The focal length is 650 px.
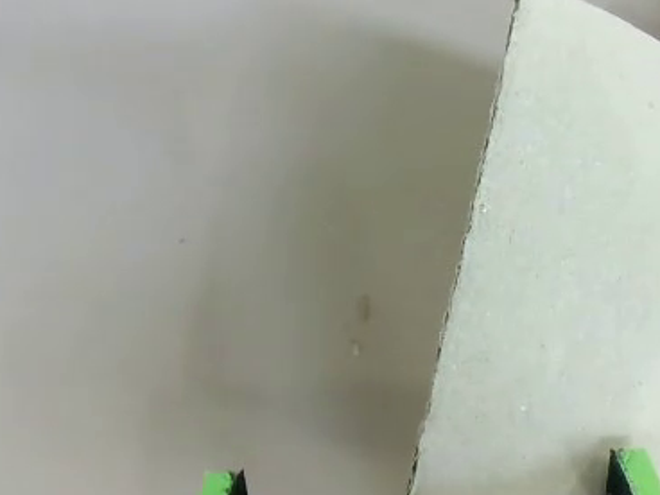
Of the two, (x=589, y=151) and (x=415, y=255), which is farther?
(x=415, y=255)

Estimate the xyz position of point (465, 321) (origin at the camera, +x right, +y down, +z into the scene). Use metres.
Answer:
(0.026, 0.015, 0.125)

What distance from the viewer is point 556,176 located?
0.414 feet

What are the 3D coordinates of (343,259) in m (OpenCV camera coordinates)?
(0.005, 0.004, 0.247)

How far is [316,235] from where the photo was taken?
0.804ft

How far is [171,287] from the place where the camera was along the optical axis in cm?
24.0

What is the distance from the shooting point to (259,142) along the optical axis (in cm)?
24.0

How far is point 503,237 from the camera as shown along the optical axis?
125 millimetres

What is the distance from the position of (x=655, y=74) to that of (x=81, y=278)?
0.669 ft

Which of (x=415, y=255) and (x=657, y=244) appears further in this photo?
(x=415, y=255)

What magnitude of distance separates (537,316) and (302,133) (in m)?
0.138

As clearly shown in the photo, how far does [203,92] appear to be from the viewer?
236 mm

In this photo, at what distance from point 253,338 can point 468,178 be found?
0.341 ft

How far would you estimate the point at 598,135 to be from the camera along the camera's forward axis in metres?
0.127

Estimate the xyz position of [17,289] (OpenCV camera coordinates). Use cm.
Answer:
(-12.2, 1.5, 23.3)

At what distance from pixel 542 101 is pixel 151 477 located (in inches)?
8.13

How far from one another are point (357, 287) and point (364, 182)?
0.040 metres

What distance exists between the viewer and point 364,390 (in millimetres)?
253

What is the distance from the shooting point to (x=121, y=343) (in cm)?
23.9

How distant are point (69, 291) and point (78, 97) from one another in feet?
0.240

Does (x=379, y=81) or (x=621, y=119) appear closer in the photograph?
(x=621, y=119)
